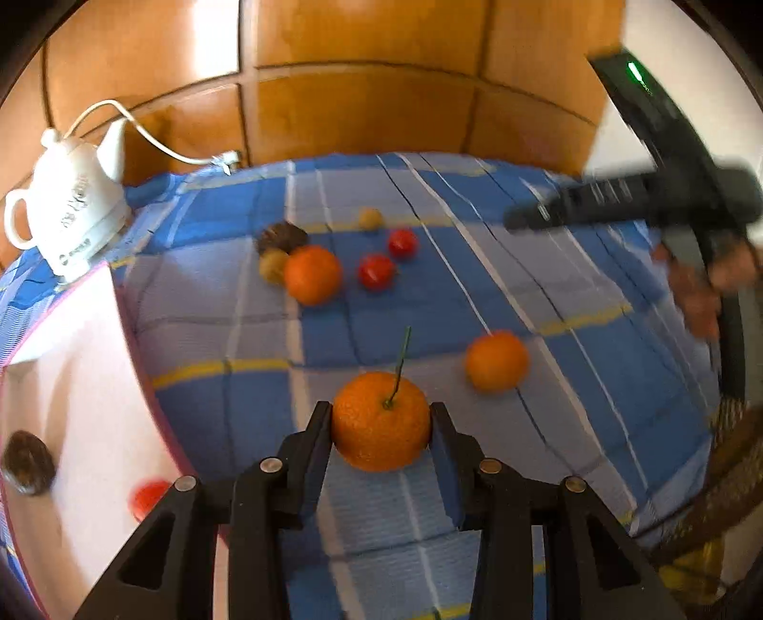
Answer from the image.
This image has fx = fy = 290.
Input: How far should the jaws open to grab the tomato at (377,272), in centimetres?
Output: Around 2.6 centimetres.
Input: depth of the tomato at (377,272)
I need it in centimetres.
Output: Around 20.4 centimetres.
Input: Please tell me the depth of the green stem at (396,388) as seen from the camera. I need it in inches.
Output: Around 4.0 inches.
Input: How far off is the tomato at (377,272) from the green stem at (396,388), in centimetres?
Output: Around 12.0 centimetres.
